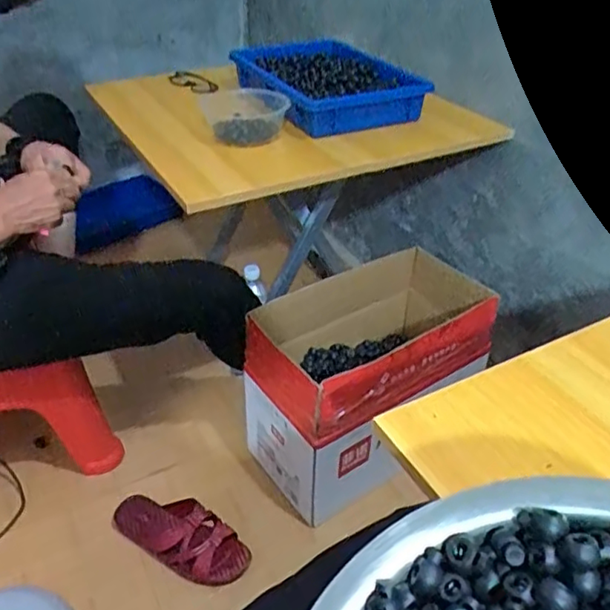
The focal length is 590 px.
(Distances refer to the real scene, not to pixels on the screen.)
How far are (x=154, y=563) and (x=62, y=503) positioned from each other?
0.22m

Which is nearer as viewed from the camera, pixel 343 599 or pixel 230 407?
pixel 343 599

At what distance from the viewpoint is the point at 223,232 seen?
57.73 inches

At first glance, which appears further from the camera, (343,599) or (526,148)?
(526,148)

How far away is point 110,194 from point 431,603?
1771mm

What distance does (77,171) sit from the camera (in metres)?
0.91

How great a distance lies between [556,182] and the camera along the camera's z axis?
1.00 m

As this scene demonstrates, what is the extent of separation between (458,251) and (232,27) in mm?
1271

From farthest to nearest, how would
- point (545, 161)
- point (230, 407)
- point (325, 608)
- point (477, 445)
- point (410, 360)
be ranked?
point (230, 407) → point (545, 161) → point (410, 360) → point (477, 445) → point (325, 608)

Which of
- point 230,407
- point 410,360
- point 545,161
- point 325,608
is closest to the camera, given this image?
point 325,608

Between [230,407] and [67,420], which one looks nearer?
[67,420]

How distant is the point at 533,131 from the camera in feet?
3.38

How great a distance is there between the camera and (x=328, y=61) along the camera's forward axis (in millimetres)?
1266

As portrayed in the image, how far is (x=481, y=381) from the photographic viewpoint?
0.53 metres

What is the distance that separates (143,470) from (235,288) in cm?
38.4

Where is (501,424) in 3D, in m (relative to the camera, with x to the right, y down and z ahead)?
(0.159, 0.096, 0.480)

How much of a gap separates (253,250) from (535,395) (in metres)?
1.15

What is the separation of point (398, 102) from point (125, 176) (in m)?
1.18

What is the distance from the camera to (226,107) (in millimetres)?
1062

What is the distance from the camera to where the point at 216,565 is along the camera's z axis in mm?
905

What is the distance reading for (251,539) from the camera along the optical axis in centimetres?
97.3

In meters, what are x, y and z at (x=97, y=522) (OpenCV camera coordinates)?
(-0.340, 0.356, 0.973)

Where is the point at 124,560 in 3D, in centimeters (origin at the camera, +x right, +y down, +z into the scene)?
(-27.7, 39.2, 91.1)
